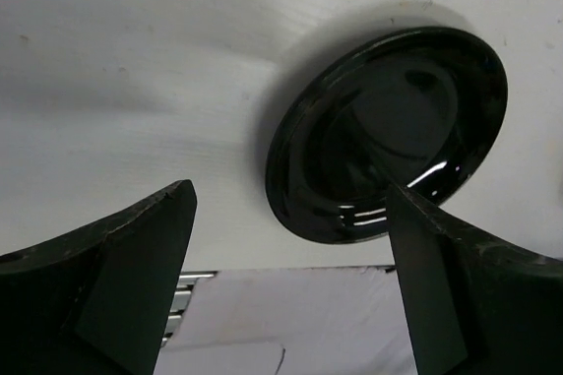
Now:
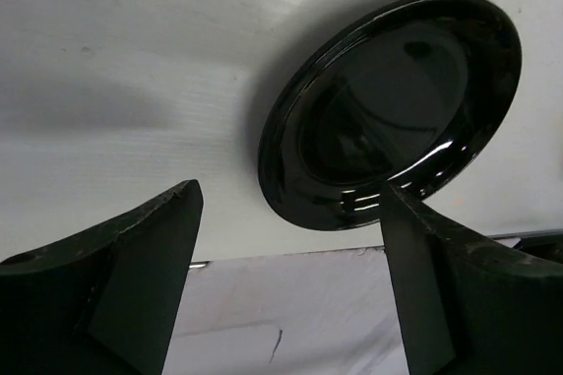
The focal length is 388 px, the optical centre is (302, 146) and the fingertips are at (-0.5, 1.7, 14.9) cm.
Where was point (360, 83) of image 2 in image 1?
[360, 105]
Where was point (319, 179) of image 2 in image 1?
[321, 193]
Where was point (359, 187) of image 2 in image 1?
[359, 203]
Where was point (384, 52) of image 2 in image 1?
[380, 78]
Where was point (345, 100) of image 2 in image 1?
[347, 121]
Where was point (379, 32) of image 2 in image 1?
[375, 60]
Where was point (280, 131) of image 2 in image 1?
[286, 145]
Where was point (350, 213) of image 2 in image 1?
[350, 227]
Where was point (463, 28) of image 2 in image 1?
[451, 58]
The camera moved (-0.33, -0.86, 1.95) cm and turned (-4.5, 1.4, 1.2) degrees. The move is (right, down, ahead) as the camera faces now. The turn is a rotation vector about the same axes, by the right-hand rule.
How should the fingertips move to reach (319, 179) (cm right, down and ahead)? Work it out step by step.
Match in image 1: (321, 193)
Lens distortion: small
Without the rotation = (321, 193) rotated by (4.5, -1.4, -1.2) degrees = (312, 162)
Disparity in y = 162 - 179 = -17 px
Pixels from centre = 162 - 146 = 16 px
Depth = (focal length × move down - pixels from centre × move ahead) / disparity = (388 × (-0.86) - 16 × 1.95) / (-17) = (-333.68 - 31.2) / (-17) = -364.88 / (-17) = 21.5 cm
Right of the camera = (x - centre x) × depth / focal length = (319 - 302) × 21.5 / 388 = 0.9 cm
Down from the camera = (y - centre y) × depth / focal length = (179 - 146) × 21.5 / 388 = 1.8 cm
From the fingertips = (right, down, depth) - fingertips = (0.9, 1.8, 21.5) - (-0.5, 1.7, 14.9) = (1.4, 0.1, 6.6) cm
If I closed now, would that point be between the fingertips? no
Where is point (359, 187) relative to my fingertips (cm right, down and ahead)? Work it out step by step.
Match in image 1: (359, 203)
Lens distortion: small
Without the rotation = (359, 203) rotated by (4.5, -1.4, -1.2) degrees = (350, 171)
Disparity in y = 171 - 187 = -16 px
Pixels from centre = 171 - 146 = 25 px
Depth = (focal length × move down - pixels from centre × move ahead) / disparity = (388 × (-0.86) - 25 × 1.95) / (-16) = (-333.68 - 48.75) / (-16) = -382.43 / (-16) = 23.9 cm
Right of the camera = (x - centre x) × depth / focal length = (359 - 302) × 23.9 / 388 = 3.5 cm
Down from the camera = (y - centre y) × depth / focal length = (187 - 146) × 23.9 / 388 = 2.5 cm
From the fingertips = (right, down, depth) - fingertips = (3.5, 2.5, 23.9) - (-0.5, 1.7, 14.9) = (4.0, 0.8, 9.0) cm
If I closed now, would that point be between the fingertips? no
